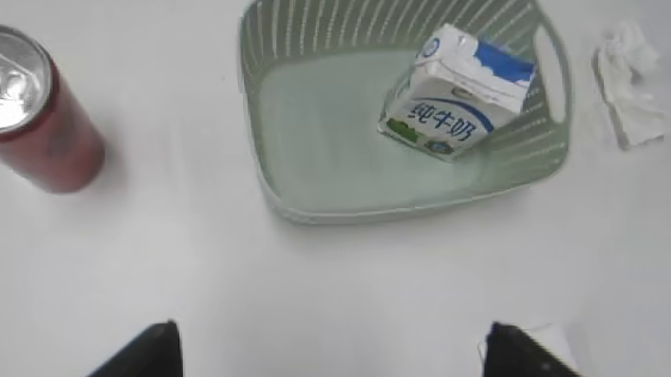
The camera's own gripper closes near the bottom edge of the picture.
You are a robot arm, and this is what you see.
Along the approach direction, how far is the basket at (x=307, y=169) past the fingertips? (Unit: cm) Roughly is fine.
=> 33 centimetres
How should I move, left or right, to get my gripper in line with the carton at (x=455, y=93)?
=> Right
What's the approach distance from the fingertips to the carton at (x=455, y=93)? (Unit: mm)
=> 260 millimetres
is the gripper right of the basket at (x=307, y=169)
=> Yes
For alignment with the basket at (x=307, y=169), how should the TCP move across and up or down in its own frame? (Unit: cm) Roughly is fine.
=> Left 2 centimetres; down 5 centimetres
